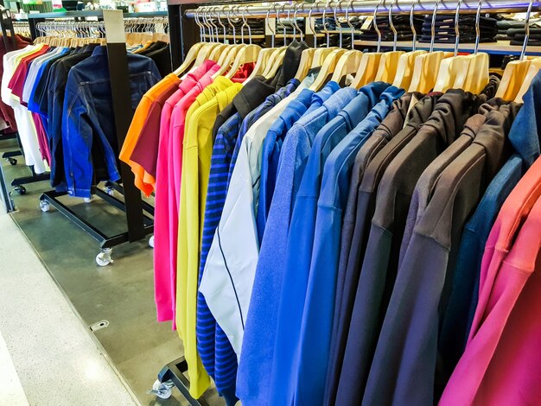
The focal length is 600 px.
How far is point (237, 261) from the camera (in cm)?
139.7
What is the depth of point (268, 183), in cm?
136.1
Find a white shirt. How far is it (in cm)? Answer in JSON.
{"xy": [238, 235], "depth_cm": 137.5}
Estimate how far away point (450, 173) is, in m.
1.06
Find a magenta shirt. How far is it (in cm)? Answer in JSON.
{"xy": [162, 203], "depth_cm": 167.1}
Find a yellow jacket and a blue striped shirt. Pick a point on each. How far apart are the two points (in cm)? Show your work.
Yellow jacket: pixel (194, 216), depth ≈ 153.4 cm
Blue striped shirt: pixel (214, 206), depth ≈ 145.7 cm
Gap in the image plane ≈ 6.3 cm
Depth gap = 153.4 − 145.7 = 7.7 cm
Total distance = √(gap in the image plane² + depth gap²) = √(6.3² + 7.7²) = 9.9 cm
